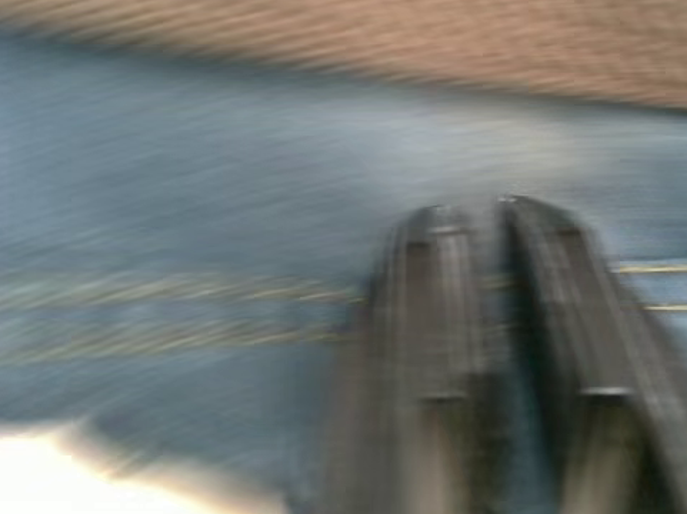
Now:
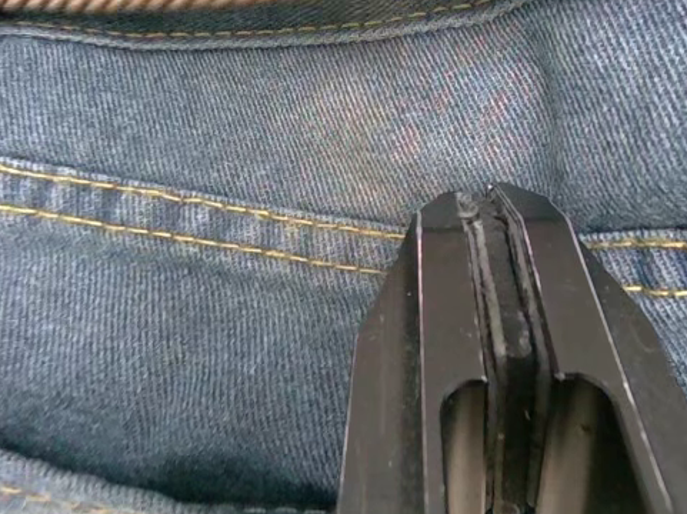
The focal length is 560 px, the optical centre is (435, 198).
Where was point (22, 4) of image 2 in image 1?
out of view
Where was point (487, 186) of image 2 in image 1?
moved
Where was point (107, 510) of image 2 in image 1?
out of view
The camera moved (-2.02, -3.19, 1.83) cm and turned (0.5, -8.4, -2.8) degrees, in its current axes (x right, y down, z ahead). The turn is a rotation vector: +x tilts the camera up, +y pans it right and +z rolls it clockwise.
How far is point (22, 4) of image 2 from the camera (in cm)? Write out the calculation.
In image 1: out of view, so can't triangulate
Depth ≈ 10.3 cm
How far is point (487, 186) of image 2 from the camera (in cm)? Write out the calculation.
In image 1: it moved, so can't triangulate
Depth ≈ 9.4 cm
